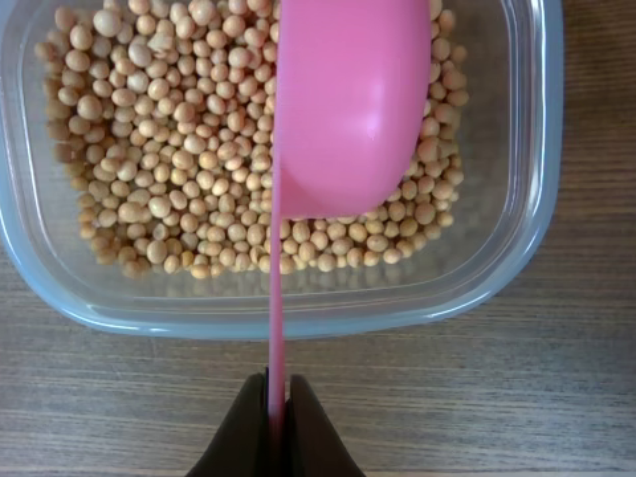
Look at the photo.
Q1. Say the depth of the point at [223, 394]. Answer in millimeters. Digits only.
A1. 207

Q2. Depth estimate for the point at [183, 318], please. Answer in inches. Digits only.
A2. 5.0

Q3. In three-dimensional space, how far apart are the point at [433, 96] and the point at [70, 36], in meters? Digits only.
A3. 0.119

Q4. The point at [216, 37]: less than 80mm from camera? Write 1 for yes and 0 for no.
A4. 0

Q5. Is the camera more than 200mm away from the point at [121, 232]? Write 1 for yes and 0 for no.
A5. 0

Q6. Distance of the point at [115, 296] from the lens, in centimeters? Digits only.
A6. 12.9

